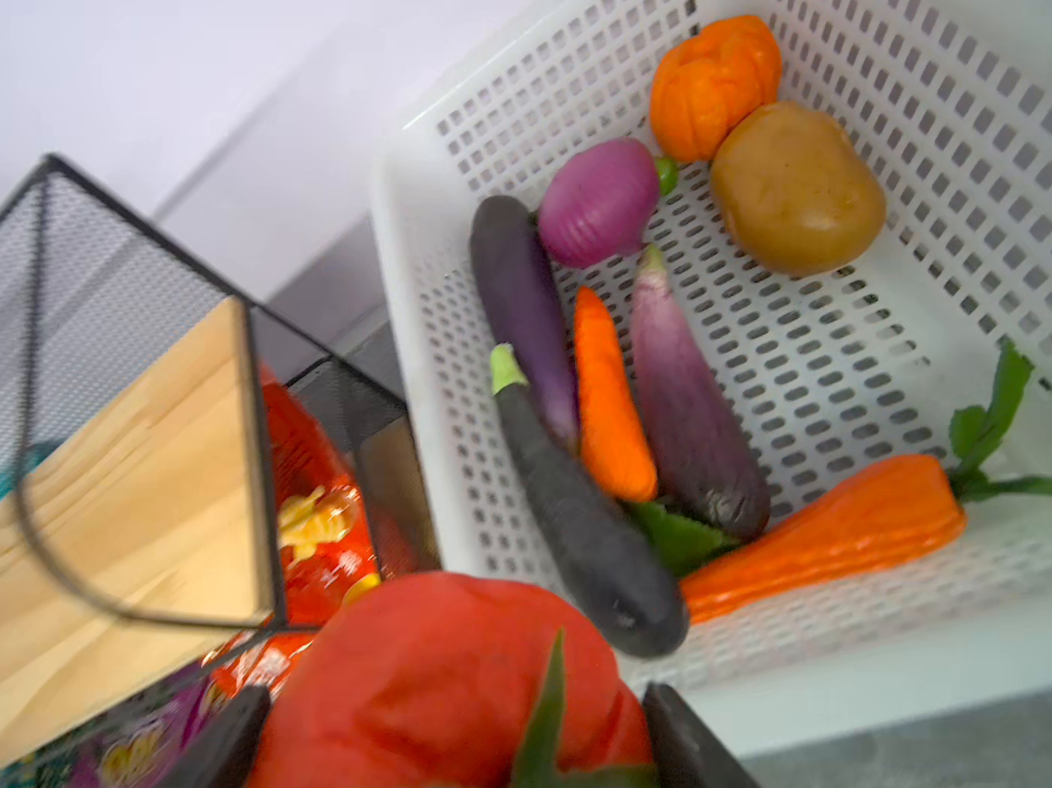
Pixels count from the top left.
Question: If a vertical crop line were drawn between the potato seen at (798,193) and the orange-red round vegetable seen at (402,710), which side, left or right, should you keep to retain the potato seen at (798,193)?
Answer: Right

Question: Reading this photo left to right like a line of text, which comes first, the potato seen at (798,193) or the carrot seen at (618,459)?
Answer: The carrot

Question: In pixel coordinates with the origin at the top-left and y increasing downward, which has the larger y value: the orange-red round vegetable seen at (402,710) or the potato seen at (798,193)?
Answer: The orange-red round vegetable

Question: Seen from the camera, does reaching the orange vegetable seen at (718,74) from its left put the hand between the orange-red round vegetable seen at (402,710) and the orange vegetable seen at (718,74)?
Answer: Yes

Question: If you crop this photo a little at a time from the bottom edge, which of the carrot seen at (618,459) or the potato seen at (798,193) gets cut off first?
Answer: The carrot

